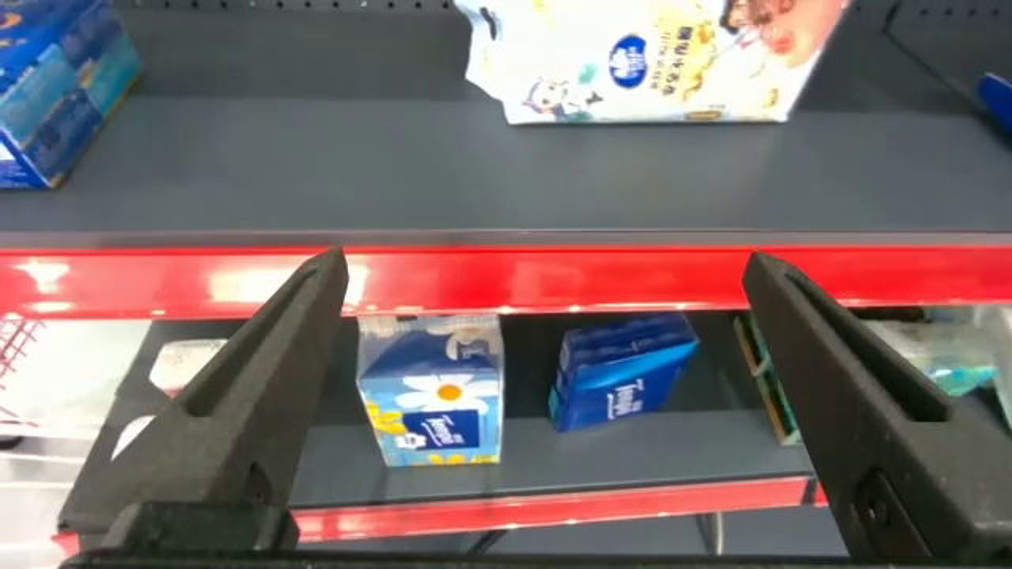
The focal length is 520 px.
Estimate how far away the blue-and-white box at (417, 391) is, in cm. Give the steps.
Physical size ≈ 13.6 cm
Edges: (359, 392), (502, 390)
Apparent size = sqrt((502 - 359)^2 + (392 - 390)^2) = 143 px
Depth = focal length * physical size / apparent size = 520 * 13.6 / 143 = 49.5 cm
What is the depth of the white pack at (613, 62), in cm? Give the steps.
Physical size ≈ 24.3 cm
Edges: (468, 62), (816, 62)
Apparent size = 816 - 468 = 348 px
Depth = focal length * physical size / apparent size = 520 * 24.3 / 348 = 36.3 cm
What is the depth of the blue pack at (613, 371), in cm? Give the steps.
Physical size ≈ 16.1 cm
Edges: (556, 384), (694, 354)
Apparent size = sqrt((694 - 556)^2 + (384 - 354)^2) = 141 px
Depth = focal length * physical size / apparent size = 520 * 16.1 / 141 = 59.4 cm
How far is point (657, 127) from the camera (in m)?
0.379
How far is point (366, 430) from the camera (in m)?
0.665
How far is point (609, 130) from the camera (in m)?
0.373
